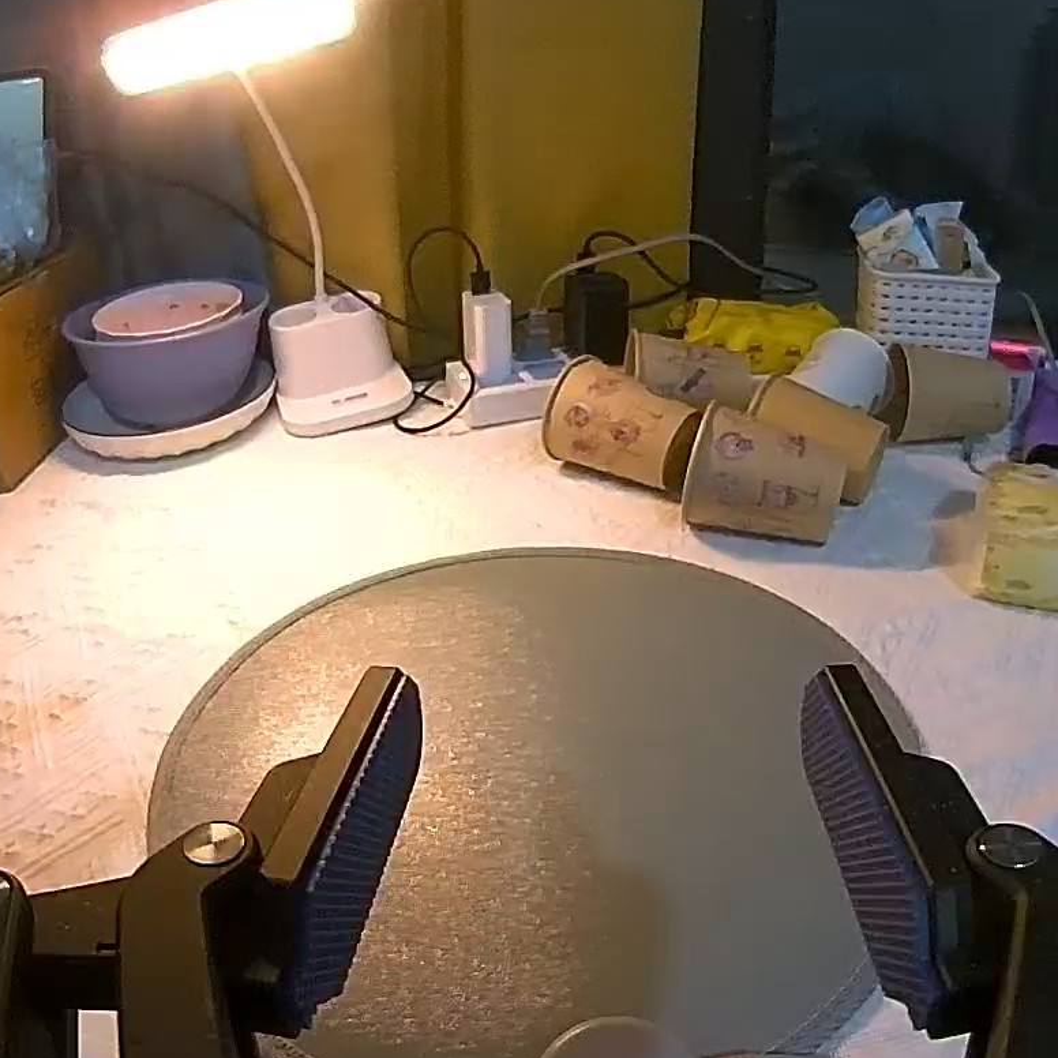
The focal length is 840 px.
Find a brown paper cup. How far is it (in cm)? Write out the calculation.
Pixel: (754, 476)
Edges: (689, 461), (839, 500)
Apparent span = √((839 - 689)² + (500 - 461)²) = 155 px
Physical span ≈ 8.4 cm
Depth = focal length · physical span / apparent span = 840 · 8.4 / 155 = 45.5 cm
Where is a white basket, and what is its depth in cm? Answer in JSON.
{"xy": [944, 310], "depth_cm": 57.3}
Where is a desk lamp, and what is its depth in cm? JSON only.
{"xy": [337, 372], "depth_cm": 61.6}
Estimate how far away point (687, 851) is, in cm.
28.0
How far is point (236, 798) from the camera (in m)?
0.29
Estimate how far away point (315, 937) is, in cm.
7.0
